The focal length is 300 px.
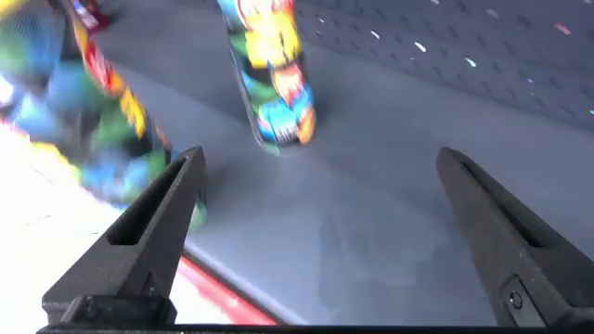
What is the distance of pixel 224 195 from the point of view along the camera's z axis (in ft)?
0.944

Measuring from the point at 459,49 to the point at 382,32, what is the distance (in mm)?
82

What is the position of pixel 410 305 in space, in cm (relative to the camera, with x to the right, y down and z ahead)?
(8.4, 10.2, 22.2)

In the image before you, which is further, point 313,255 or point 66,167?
point 313,255

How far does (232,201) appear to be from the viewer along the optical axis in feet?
0.929

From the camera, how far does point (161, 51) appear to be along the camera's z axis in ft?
1.396

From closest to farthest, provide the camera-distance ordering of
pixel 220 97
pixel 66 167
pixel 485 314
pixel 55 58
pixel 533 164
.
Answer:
pixel 55 58, pixel 66 167, pixel 485 314, pixel 533 164, pixel 220 97

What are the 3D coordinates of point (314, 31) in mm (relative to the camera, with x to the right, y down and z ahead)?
(24, -173, 388)

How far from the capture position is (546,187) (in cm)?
26.7

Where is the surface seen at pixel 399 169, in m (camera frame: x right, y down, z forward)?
(0.098, 0.003, 0.288)

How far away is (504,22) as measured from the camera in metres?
0.268

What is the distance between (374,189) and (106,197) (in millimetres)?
209

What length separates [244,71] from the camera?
0.737ft

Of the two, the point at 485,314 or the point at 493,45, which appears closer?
the point at 485,314

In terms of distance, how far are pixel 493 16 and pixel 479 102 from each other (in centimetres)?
9.0

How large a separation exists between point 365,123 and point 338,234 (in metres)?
0.126

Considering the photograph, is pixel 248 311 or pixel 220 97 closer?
pixel 248 311

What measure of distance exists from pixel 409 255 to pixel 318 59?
0.259 m

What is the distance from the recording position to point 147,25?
0.463 meters

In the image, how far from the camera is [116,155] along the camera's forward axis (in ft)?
0.566

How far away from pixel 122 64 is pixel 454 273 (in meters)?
0.460

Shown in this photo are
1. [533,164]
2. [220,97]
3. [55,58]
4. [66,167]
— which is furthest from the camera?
[220,97]

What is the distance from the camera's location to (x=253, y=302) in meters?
0.234
